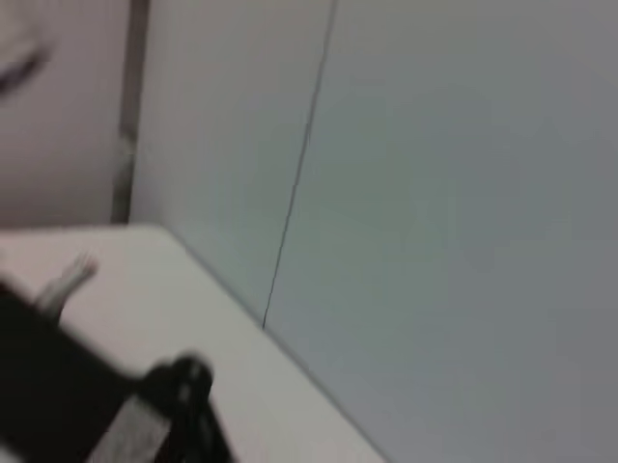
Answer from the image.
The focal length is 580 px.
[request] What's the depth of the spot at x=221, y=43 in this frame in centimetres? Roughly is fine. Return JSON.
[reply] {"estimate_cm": 66}
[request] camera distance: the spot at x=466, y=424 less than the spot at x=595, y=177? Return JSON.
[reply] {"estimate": false}
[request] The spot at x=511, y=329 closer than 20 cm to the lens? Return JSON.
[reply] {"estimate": false}
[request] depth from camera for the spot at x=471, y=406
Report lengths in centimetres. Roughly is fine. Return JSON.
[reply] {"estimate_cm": 43}
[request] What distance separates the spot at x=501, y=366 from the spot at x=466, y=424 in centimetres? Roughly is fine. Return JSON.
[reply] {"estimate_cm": 6}
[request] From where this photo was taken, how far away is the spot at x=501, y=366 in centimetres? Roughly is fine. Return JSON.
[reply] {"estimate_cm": 41}
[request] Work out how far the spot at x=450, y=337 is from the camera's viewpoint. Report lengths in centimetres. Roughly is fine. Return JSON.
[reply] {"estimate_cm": 44}
